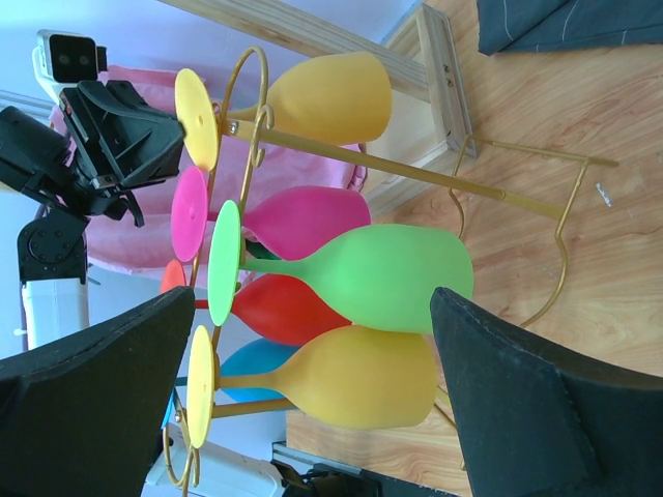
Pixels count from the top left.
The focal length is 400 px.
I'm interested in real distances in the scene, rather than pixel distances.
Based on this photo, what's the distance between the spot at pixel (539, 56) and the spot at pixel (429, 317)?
354mm.
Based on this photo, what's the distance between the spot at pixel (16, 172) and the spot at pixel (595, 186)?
566mm.
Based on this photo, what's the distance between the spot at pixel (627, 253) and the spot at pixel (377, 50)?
350mm.
